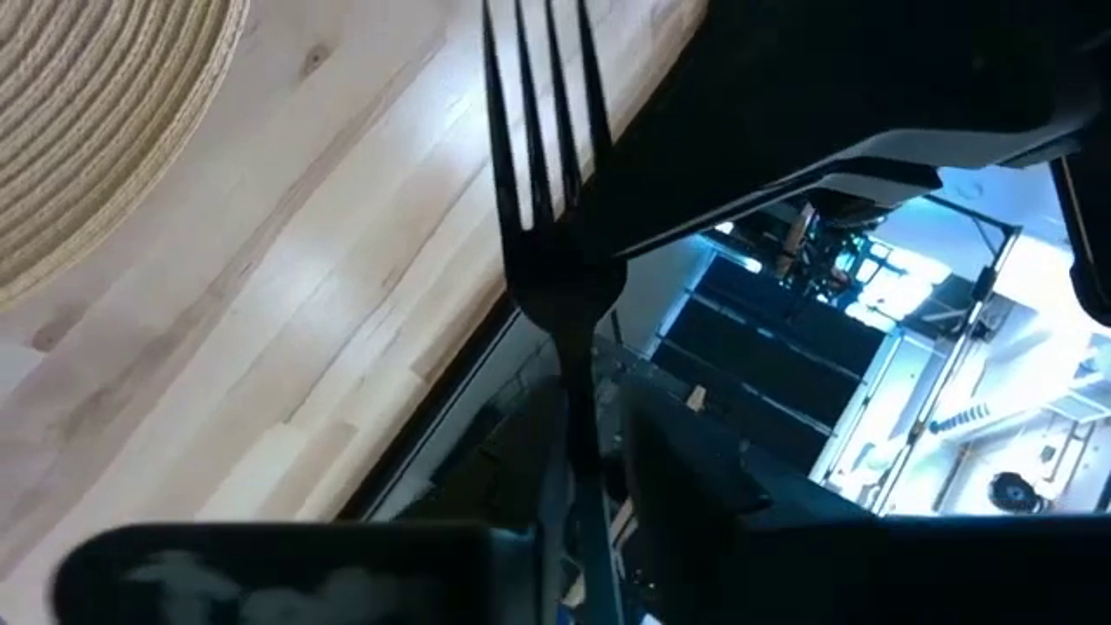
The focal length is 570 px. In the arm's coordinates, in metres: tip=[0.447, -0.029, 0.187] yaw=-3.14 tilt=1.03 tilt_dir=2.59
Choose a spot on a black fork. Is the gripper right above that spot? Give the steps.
Black fork: pixel (552, 261)
Where the gripper would land: (103, 115)
Offset right in the image ≈ 0.014 m
Offset up in the image ≈ 0.015 m, after correcting for the viewing angle (in raw pixels, the point is below the landing spot)
Image right, in the arm's axes = (cos(yaw), sin(yaw)) = (cos(-3.14), sin(-3.14)) = (-1.000, -0.002)
Image up, in the arm's axes = (-sin(yaw), cos(yaw)) = (0.002, -1.000)
Move = offset right * image right + offset up * image up = 0.014 * (-1.000, -0.002) + 0.015 * (0.002, -1.000) = (-0.014, -0.015) m
New position = tip + move = (0.447, -0.029) + (-0.014, -0.015) = (0.433, -0.044) m
Distance to move = sqrt((-0.014)^2 + (-0.015)^2) = 0.021 m
Lined up (within 0.02 m)? 0.021 >= 0.02, so no
